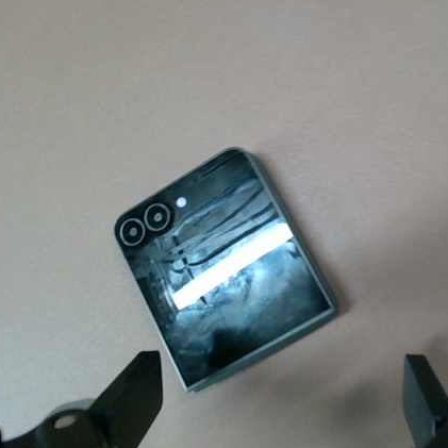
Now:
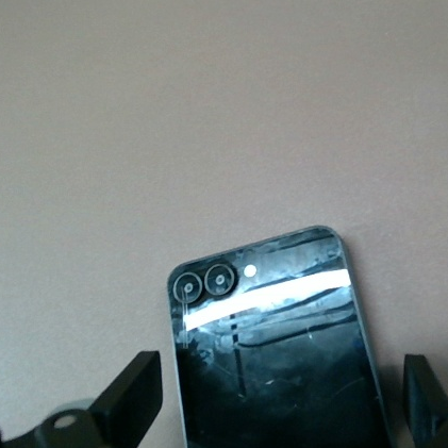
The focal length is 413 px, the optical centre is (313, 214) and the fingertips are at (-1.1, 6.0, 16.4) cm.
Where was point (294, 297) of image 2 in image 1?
[223, 213]
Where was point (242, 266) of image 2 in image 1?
[173, 200]
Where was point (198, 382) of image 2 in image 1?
[164, 304]
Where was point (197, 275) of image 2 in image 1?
[137, 218]
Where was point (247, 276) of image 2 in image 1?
[180, 207]
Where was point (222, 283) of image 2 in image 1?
[161, 219]
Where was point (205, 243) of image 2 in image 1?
[138, 191]
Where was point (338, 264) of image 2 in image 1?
[253, 175]
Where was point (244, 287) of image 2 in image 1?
[180, 217]
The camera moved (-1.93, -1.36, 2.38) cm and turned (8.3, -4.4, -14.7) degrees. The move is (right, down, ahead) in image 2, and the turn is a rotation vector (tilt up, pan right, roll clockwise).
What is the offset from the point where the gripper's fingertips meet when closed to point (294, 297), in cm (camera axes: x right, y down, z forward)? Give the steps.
Match in image 1: (223, 213)
Lens distortion: small
Without the rotation = (223, 213) rotated by (-8.3, 4.4, 14.7) degrees = (251, 253)
Disparity in y = 253 - 297 = -44 px
Pixels from centre = 253 - 214 = 39 px
Depth = (focal length × move down - pixels from centre × move ahead) / disparity = (413 × (-1.36) - 39 × 2.38) / (-44) = (-561.68 - 92.82) / (-44) = -654.5 / (-44) = 14.9 cm
Right of the camera = (x - centre x) × depth / focal length = (294 - 313) × 14.9 / 413 = -0.7 cm
Down from the camera = (y - centre y) × depth / focal length = (297 - 214) × 14.9 / 413 = 3.0 cm
Offset = (right, down, depth) - fingertips = (-0.7, 3.0, 14.9) - (-1.1, 6.0, 16.4) = (0.4, -3.0, -1.5) cm
Between the fingers? no
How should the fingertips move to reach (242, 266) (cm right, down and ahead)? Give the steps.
Match in image 1: (173, 200)
Lens distortion: small
Without the rotation = (173, 200) rotated by (-8.3, 4.4, 14.7) degrees = (208, 229)
Disparity in y = 229 - 266 = -37 px
Pixels from centre = 229 - 214 = 15 px
Depth = (focal length × move down - pixels from centre × move ahead) / disparity = (413 × (-1.36) - 15 × 2.38) / (-37) = (-561.68 - 35.7) / (-37) = -597.38 / (-37) = 16.1 cm
Right of the camera = (x - centre x) × depth / focal length = (242 - 313) × 16.1 / 413 = -2.8 cm
Down from the camera = (y - centre y) × depth / focal length = (266 - 214) × 16.1 / 413 = 2.0 cm
Offset = (right, down, depth) - fingertips = (-2.8, 2.0, 16.1) - (-1.1, 6.0, 16.4) = (-1.7, -4.0, -0.3) cm
Between the fingers? no
